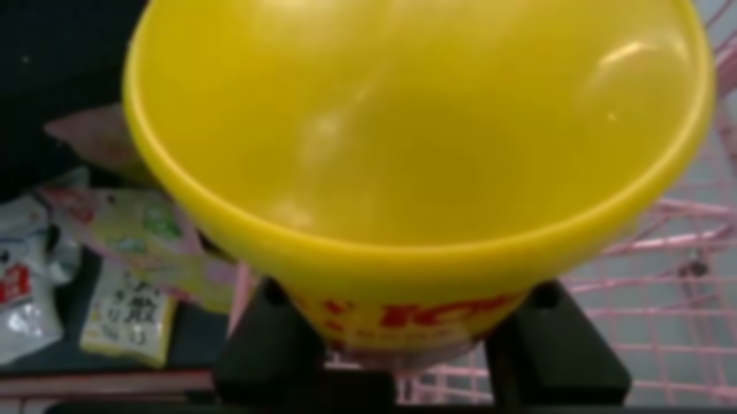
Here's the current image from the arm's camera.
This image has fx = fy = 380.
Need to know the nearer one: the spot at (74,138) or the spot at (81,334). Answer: the spot at (74,138)
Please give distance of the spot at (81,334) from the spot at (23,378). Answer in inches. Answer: 4.0 inches
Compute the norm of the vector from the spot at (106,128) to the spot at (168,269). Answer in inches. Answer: 5.4 inches
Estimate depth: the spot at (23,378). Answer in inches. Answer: 19.7 inches
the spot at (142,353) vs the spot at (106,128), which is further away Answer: the spot at (142,353)
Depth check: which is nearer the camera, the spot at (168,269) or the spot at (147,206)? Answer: the spot at (147,206)
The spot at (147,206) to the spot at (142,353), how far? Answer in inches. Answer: 10.1 inches
